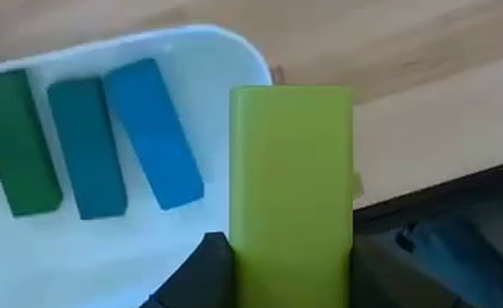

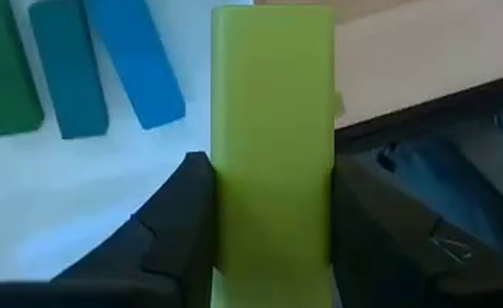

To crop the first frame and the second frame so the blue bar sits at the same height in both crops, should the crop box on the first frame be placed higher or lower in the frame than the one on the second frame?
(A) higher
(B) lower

B

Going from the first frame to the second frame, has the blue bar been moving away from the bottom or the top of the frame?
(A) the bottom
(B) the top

A

